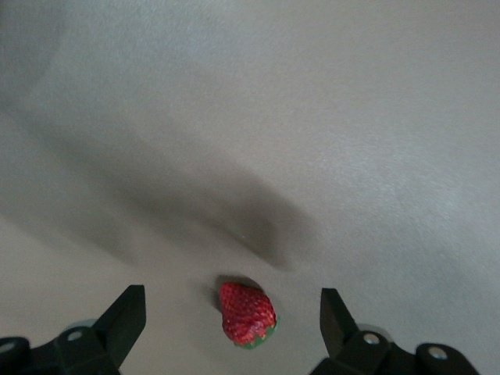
How wide is the strawberry located at x=248, y=316, for grasping purposes? Use meters. Use a full sentence.
The estimated width of the strawberry located at x=248, y=316 is 0.031 m.
Estimate the distance from the camera to the strawberry located at x=248, y=316. Use meters. Tell me briefly.
The strawberry located at x=248, y=316 sits 0.176 m from the camera.
